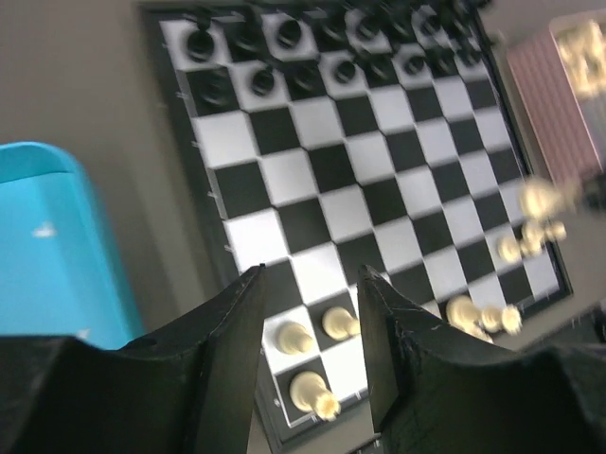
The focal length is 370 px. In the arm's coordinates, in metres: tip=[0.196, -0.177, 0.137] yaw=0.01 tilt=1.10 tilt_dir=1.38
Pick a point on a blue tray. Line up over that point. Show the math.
Blue tray: at (63, 286)
Where the gripper would land: (253, 284)
Offset right in the image ≈ -0.114 m
Offset up in the image ≈ -0.002 m
Image right, in the arm's axes = (cos(yaw), sin(yaw)) = (cos(0.01), sin(0.01)) = (1.000, 0.010)
Image up, in the arm's axes = (-sin(yaw), cos(yaw)) = (-0.010, 1.000)
Move = offset right × image right + offset up × image up = -0.114 × (1.000, 0.010) + (-0.002) × (-0.010, 1.000) = (-0.114, -0.003) m
Target = tip + move = (0.196, -0.177) + (-0.114, -0.003) = (0.082, -0.180) m
Distance to move = √((-0.114)² + (-0.003)²) = 0.114 m
Lined up before moving (within 0.02 m)? 0.114 ≥ 0.02, so no
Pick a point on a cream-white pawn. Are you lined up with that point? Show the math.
Cream-white pawn: at (310, 394)
Where the gripper would land: (253, 284)
Offset right in the image ≈ 0.033 m
Offset up in the image ≈ -0.068 m
Image right, in the arm's axes = (cos(yaw), sin(yaw)) = (cos(0.01), sin(0.01)) = (1.000, 0.010)
Image up, in the arm's axes = (-sin(yaw), cos(yaw)) = (-0.010, 1.000)
Move = offset right × image right + offset up × image up = 0.033 × (1.000, 0.010) + (-0.068) × (-0.010, 1.000) = (0.034, -0.068) m
Target = tip + move = (0.196, -0.177) + (0.034, -0.068) = (0.230, -0.245) m
Distance to move = √(0.034² + (-0.068)²) = 0.076 m
Lined up (within 0.02 m)? 0.076 ≥ 0.02, so no
